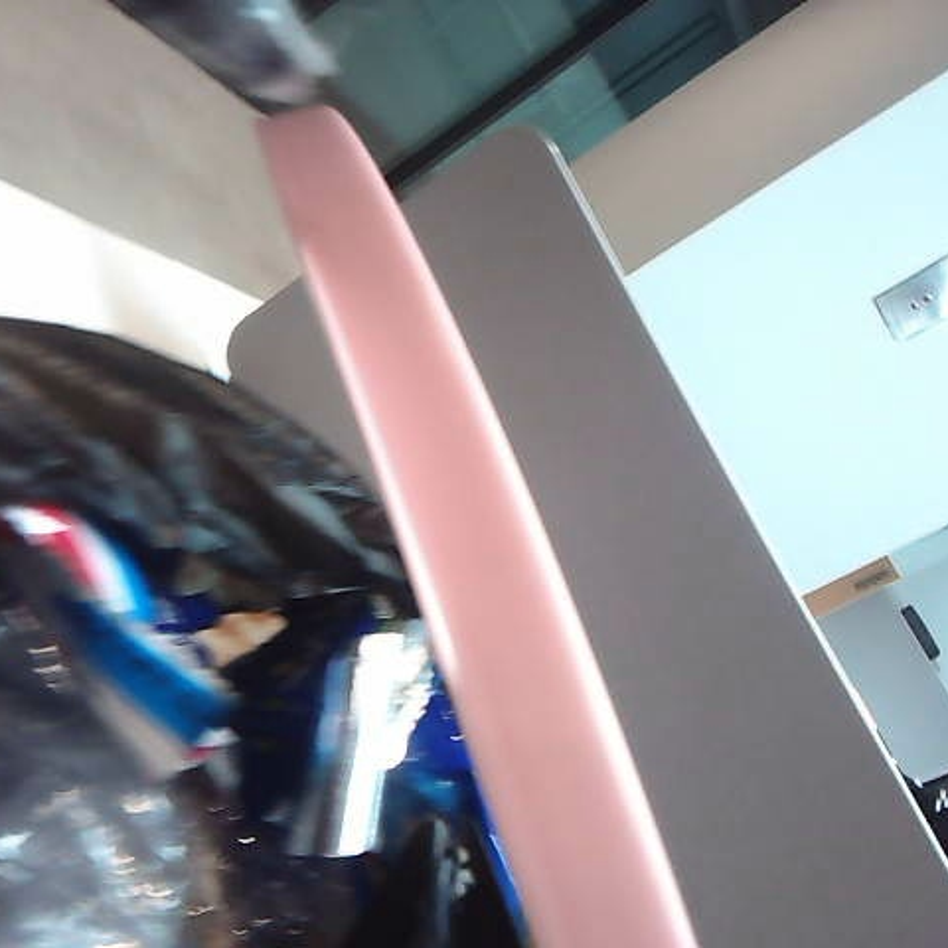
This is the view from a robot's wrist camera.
How far sideways must you move the gripper to be aligned with the black garbage bag located at (x=6, y=409)?
Answer:
It's 9.4 centimeters to the left.
How far is the black garbage bag located at (x=6, y=409) in front of your fingers, counting only the direction they point?
Answer:
Roughly 9.2 centimeters ahead of the tips.
